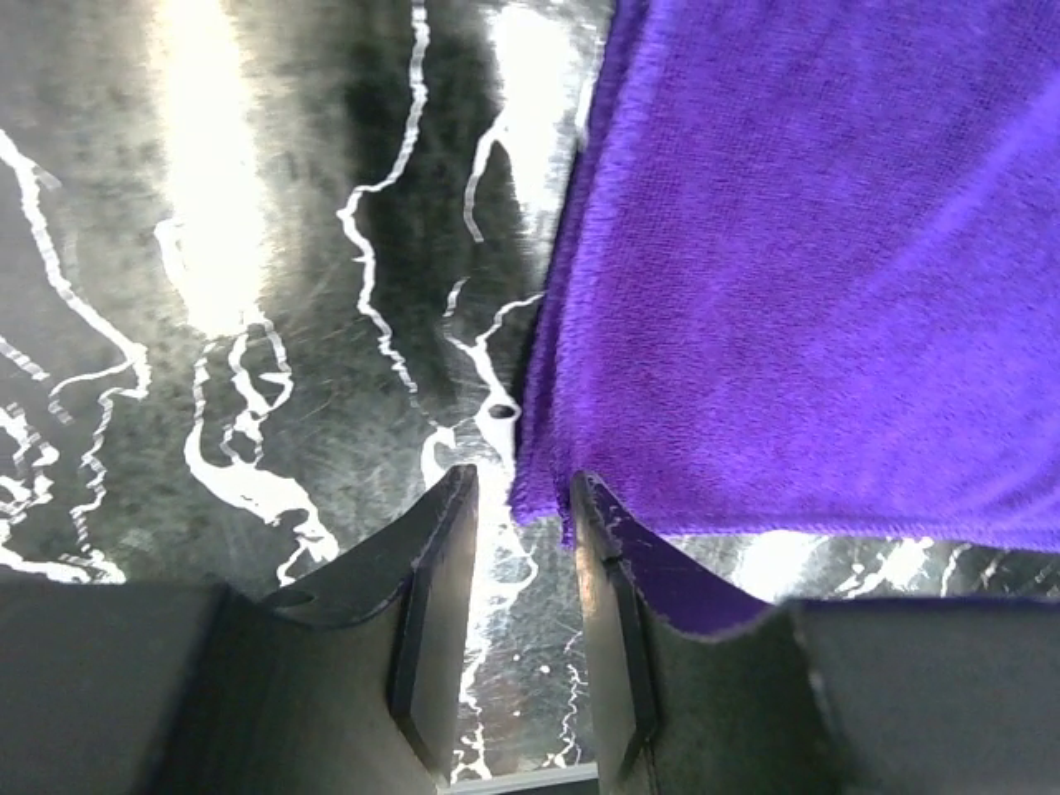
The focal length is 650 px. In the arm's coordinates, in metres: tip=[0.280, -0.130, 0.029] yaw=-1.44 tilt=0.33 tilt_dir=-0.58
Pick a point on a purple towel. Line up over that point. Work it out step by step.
Purple towel: pixel (800, 327)
Where the gripper would land: (508, 435)
Error right in the picture ≈ 0.068 m
Error up in the picture ≈ 0.030 m
Picture right, in the arm's axes = (cos(yaw), sin(yaw)) = (cos(-1.44), sin(-1.44)) = (0.130, -0.991)
Picture up, in the arm's axes = (-sin(yaw), cos(yaw)) = (0.991, 0.130)
Move = error right · picture right + error up · picture up = 0.068 · (0.130, -0.991) + 0.030 · (0.991, 0.130) = (0.039, -0.063) m
Goal = tip + move = (0.280, -0.130) + (0.039, -0.063) = (0.319, -0.193) m
Length of the move = √(0.039² + (-0.063)²) = 0.074 m
Lined up before the move (within 0.02 m)? 0.074 ≥ 0.02, so no
